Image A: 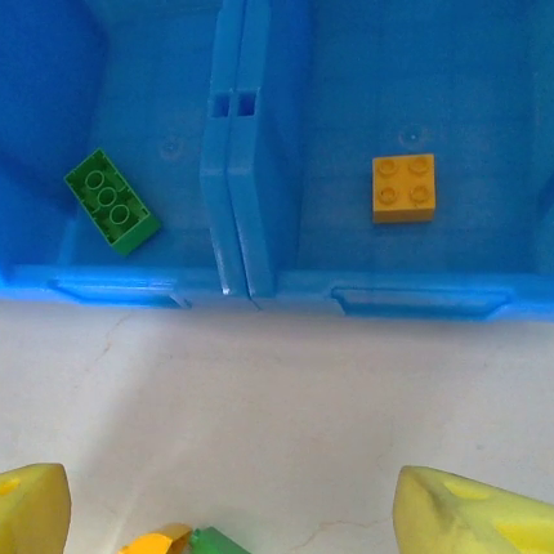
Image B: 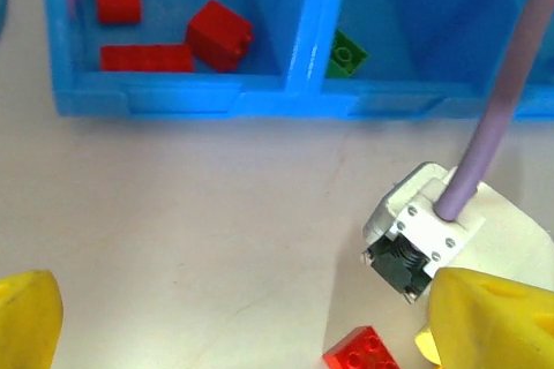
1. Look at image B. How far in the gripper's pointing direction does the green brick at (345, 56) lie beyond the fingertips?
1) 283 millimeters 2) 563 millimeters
1
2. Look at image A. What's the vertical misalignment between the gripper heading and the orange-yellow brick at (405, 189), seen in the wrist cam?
8 millimeters up
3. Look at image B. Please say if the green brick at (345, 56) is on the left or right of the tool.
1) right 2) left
1
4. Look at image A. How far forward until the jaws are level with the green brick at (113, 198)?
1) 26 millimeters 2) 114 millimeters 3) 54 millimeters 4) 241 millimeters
4
